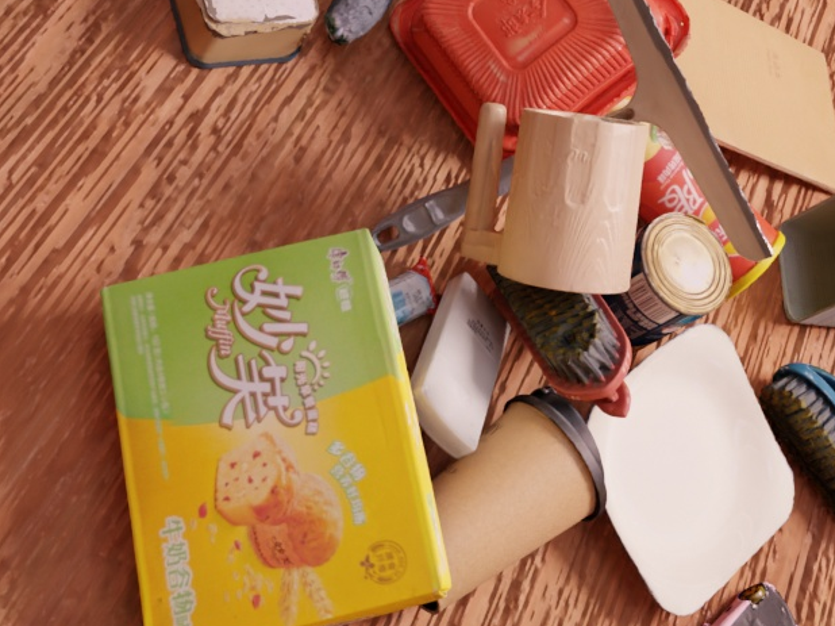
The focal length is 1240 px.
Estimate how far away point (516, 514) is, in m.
0.729
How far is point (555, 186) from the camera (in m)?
0.740
